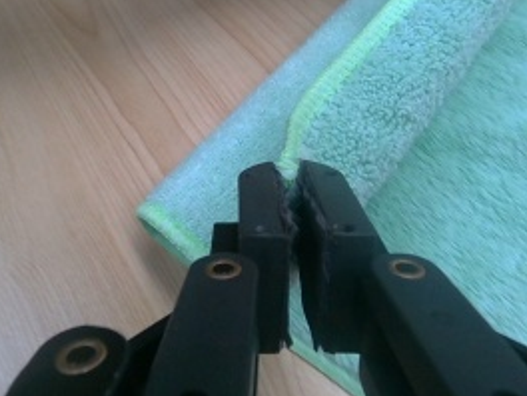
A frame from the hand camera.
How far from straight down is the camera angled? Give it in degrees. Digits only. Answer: 26
